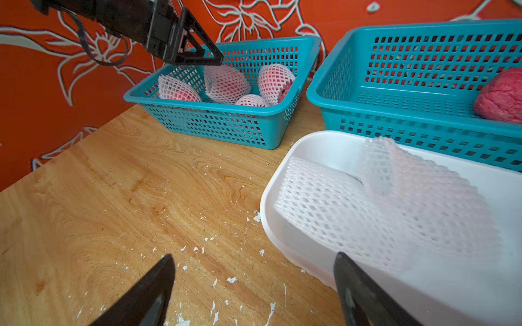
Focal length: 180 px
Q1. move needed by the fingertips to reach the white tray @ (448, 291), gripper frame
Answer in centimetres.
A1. 17.9 centimeters right, then 9.1 centimeters down, then 4.0 centimeters forward

